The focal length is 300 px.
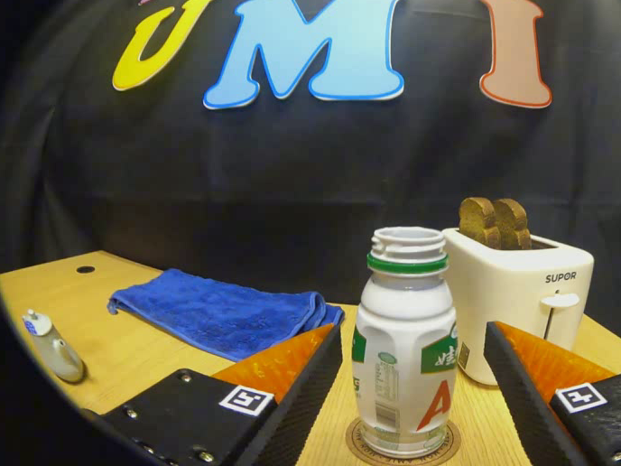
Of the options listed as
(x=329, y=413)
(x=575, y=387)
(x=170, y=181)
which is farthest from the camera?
(x=170, y=181)

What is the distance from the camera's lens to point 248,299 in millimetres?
445

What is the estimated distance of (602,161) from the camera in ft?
0.957

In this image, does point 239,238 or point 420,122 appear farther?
point 239,238

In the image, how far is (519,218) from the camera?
0.240 metres

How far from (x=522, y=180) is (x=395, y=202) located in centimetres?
21.4

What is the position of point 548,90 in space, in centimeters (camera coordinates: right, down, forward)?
(38.5, -28.0, 30.9)

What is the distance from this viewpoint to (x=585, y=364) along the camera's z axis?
63 mm

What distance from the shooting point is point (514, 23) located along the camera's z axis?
0.291 metres

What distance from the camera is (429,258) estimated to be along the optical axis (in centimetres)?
11.6

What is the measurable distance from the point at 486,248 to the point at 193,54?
2.083 feet

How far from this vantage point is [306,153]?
0.424 metres

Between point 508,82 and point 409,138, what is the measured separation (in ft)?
0.701

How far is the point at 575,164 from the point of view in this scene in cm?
32.2

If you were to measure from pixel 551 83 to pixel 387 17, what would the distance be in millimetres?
324

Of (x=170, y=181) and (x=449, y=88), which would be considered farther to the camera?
(x=170, y=181)

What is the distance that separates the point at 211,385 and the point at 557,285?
9.93 inches

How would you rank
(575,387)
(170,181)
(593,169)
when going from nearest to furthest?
(575,387) → (593,169) → (170,181)

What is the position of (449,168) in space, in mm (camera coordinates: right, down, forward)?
(204, -109, 382)

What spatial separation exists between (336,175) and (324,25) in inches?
11.76

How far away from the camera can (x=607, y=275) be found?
0.310 meters

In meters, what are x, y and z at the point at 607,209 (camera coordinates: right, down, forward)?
(0.503, -0.031, 0.299)

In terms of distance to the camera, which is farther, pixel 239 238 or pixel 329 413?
pixel 239 238
